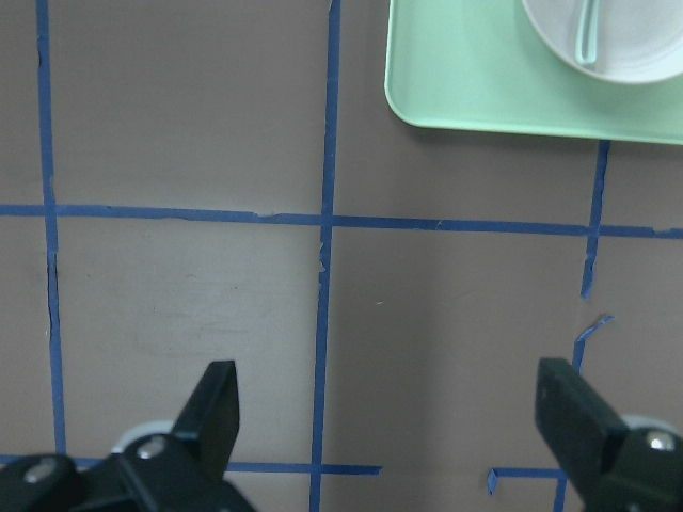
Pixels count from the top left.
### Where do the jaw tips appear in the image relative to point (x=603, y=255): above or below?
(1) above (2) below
(2)

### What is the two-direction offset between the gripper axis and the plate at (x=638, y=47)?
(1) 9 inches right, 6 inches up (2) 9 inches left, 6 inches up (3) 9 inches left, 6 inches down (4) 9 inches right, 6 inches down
(1)

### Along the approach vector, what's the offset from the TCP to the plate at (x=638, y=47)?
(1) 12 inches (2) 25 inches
(1)

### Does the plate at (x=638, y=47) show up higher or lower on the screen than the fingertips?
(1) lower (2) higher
(2)

